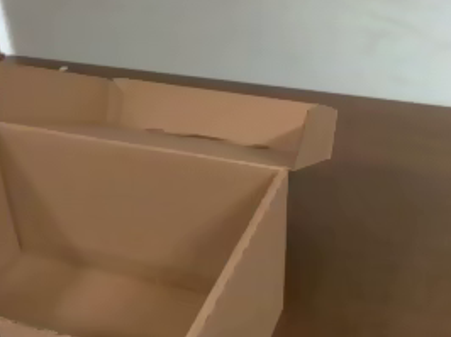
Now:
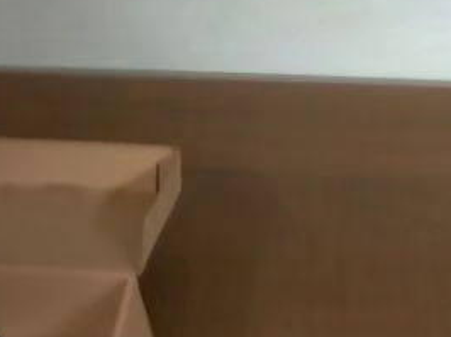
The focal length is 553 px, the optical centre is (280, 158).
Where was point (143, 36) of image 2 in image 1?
[300, 50]
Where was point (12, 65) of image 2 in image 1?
[170, 72]
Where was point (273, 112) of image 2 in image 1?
[427, 132]
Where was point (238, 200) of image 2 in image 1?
[386, 194]
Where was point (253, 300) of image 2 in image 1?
[401, 282]
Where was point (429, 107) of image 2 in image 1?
out of view
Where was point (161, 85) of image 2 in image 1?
[310, 100]
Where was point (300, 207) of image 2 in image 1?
out of view
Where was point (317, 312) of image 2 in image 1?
out of view
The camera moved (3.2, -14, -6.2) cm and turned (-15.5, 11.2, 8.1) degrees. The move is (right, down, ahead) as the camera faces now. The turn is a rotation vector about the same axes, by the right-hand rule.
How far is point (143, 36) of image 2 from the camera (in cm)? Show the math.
Match in image 1: (300, 50)
Lens distortion: small
Without the rotation = (300, 50) rotated by (15.5, -11.2, -8.1) degrees = (159, -115)
Shift in y = -115 - 36 = -151 px
Pixels from centre = -115 - 158 = -273 px
Depth = (focal length × move down - pixels from centre × move ahead) / shift = (553 × (-14) - (-273) × (-6.2)) / (-151) = (-7742 - 1692.6) / (-151) = -9434.6 / (-151) = 62.5 cm
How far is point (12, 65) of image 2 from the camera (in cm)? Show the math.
Match in image 1: (170, 72)
Lens distortion: small
Without the rotation = (170, 72) rotated by (15.5, -11.2, -8.1) degrees = (12, -76)
Shift in y = -76 - 65 = -141 px
Pixels from centre = -76 - 158 = -234 px
Depth = (focal length × move down - pixels from centre × move ahead) / shift = (553 × (-14) - (-234) × (-6.2)) / (-141) = (-7742 - 1450.8) / (-141) = -9192.8 / (-141) = 65.2 cm
